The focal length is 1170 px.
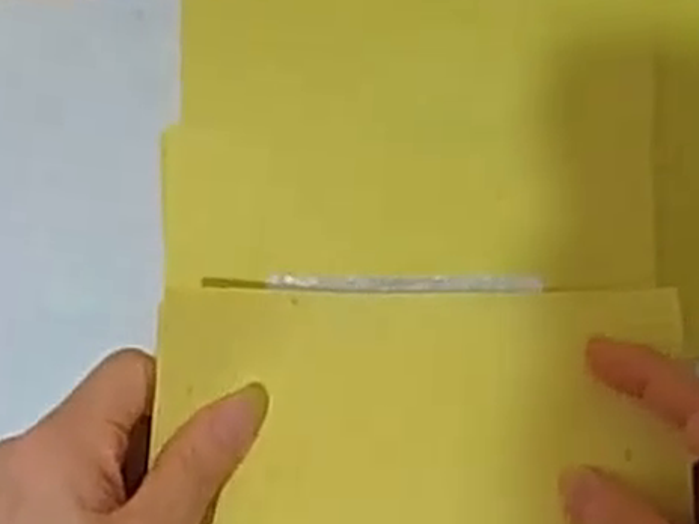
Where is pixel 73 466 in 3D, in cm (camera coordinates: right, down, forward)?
(-7.3, 5.4, 31.0)

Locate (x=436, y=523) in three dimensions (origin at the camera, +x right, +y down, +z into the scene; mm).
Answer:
(26, 78, 345)

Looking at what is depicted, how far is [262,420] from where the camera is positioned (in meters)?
0.35

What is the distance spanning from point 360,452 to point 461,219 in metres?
0.08

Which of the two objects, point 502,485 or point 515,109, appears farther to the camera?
point 515,109

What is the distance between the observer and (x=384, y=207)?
0.38 meters

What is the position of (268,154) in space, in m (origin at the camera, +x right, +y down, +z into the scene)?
(-0.026, -0.035, 0.377)

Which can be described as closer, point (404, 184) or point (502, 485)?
point (502, 485)

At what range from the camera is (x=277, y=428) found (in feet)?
1.15

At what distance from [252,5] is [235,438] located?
14.6 centimetres

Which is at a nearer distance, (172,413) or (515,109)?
(172,413)

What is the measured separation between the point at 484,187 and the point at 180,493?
13.7cm

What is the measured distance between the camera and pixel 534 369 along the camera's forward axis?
34.8cm

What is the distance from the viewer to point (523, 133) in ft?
1.24

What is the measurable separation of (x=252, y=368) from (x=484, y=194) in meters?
0.09

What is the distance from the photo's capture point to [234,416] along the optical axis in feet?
1.13

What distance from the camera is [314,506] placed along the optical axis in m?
0.35

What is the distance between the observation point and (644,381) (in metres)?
0.33

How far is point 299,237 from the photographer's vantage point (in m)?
0.38

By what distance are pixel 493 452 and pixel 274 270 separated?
9.2cm
